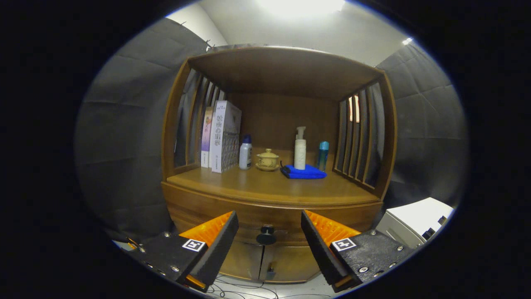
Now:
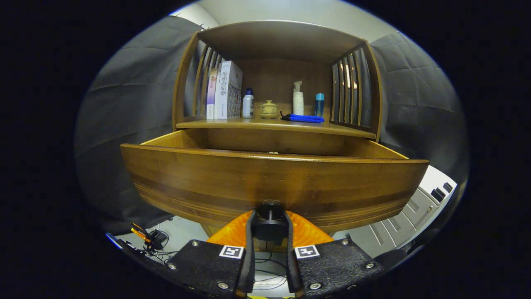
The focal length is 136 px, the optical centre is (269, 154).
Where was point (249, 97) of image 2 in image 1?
[247, 146]
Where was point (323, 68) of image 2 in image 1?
[329, 106]
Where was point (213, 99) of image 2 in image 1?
[207, 145]
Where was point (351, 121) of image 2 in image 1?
[356, 175]
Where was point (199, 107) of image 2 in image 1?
[192, 153]
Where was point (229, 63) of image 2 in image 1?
[224, 104]
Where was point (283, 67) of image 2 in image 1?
[286, 106]
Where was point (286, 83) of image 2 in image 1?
[288, 124]
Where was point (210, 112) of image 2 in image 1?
[205, 160]
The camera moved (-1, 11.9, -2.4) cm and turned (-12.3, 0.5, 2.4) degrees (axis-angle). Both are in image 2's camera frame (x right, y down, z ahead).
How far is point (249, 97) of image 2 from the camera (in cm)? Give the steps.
In image 1: (247, 146)
Lens distortion: too large to triangulate
Depth by eye ≈ 46.5 cm
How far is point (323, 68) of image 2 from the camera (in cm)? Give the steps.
In image 1: (329, 106)
Lens distortion: too large to triangulate
Depth by eye ≈ 49.9 cm
